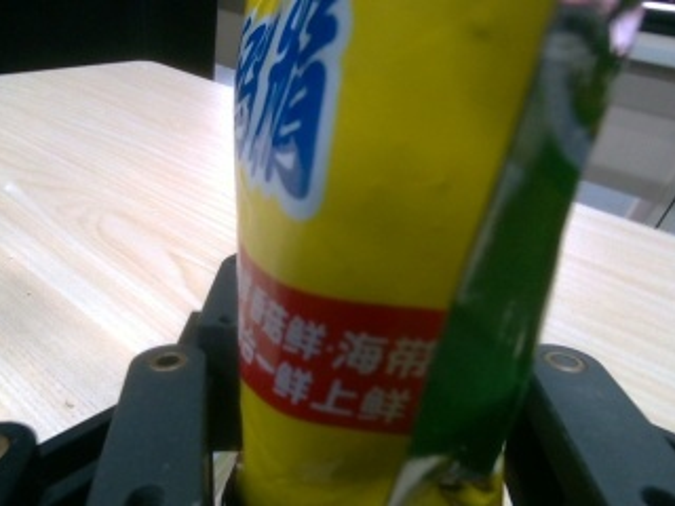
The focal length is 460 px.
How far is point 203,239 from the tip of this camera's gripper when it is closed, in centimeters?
21.4

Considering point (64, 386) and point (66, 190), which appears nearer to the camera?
point (64, 386)

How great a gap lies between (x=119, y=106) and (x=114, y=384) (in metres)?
0.40

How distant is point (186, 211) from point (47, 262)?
0.10m

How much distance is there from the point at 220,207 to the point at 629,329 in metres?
0.28

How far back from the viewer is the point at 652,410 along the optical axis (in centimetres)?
24.4

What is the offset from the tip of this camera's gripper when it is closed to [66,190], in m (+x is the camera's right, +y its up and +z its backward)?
(-0.206, 0.054, -0.220)

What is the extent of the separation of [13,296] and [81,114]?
296 millimetres

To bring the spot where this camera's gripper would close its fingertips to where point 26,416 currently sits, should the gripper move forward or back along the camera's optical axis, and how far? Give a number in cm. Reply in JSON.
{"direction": "forward", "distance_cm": 6.8}

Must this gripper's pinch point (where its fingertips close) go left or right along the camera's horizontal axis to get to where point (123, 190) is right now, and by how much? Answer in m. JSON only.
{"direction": "left", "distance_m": 0.166}

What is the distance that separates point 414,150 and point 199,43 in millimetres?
1606

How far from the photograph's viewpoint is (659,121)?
135.4 cm

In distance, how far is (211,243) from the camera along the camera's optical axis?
11.95 inches

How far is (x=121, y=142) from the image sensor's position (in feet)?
1.37

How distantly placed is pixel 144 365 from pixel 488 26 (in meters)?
0.06

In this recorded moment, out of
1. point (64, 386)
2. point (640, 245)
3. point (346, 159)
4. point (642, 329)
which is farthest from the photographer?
point (640, 245)

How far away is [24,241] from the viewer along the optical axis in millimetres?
276

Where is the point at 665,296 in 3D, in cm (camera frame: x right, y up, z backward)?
(22.2, -2.9, -33.3)

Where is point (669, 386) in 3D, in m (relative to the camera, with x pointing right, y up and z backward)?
(0.175, -0.071, -0.260)

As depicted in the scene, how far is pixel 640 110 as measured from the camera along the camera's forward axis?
1.36 m

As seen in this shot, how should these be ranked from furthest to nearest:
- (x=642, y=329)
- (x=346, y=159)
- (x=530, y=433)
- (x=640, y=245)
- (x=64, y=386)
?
(x=640, y=245) → (x=642, y=329) → (x=64, y=386) → (x=530, y=433) → (x=346, y=159)

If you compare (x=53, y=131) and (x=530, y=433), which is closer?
(x=530, y=433)

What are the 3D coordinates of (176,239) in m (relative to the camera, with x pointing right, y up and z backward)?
(-0.110, 0.009, -0.302)

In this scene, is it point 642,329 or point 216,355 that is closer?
point 216,355

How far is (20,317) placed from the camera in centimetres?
22.4

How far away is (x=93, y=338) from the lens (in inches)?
8.69

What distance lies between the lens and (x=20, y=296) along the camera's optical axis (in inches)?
9.29
